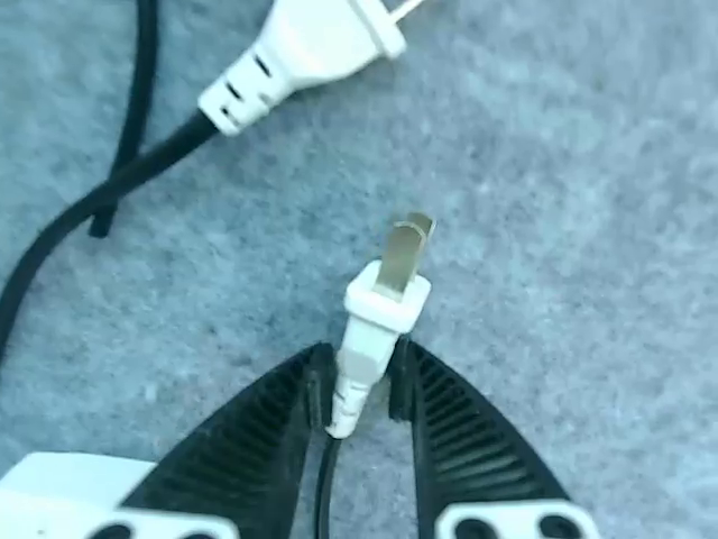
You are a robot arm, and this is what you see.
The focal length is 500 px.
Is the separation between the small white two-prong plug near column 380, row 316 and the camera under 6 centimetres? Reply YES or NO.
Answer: NO
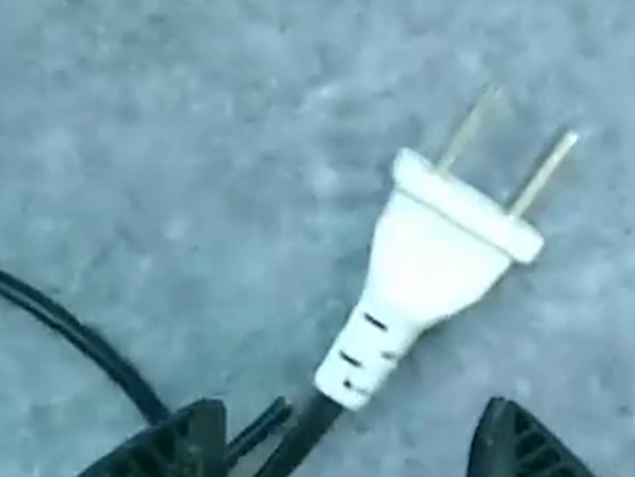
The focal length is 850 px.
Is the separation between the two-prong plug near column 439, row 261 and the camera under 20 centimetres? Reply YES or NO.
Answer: YES
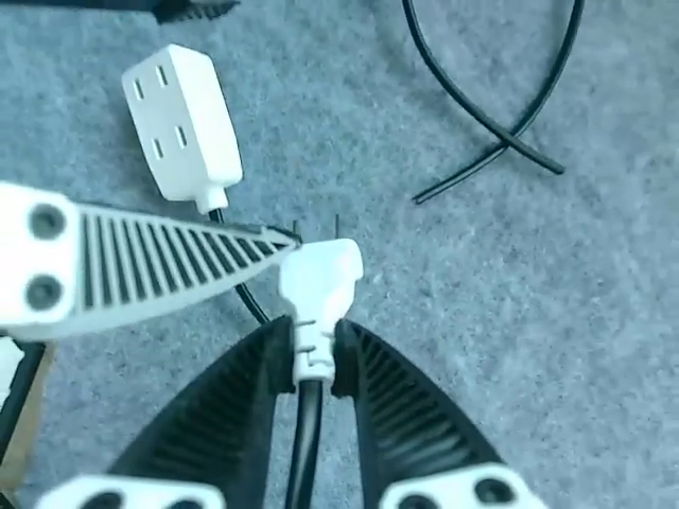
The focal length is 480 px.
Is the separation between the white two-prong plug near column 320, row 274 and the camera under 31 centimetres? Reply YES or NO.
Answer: YES
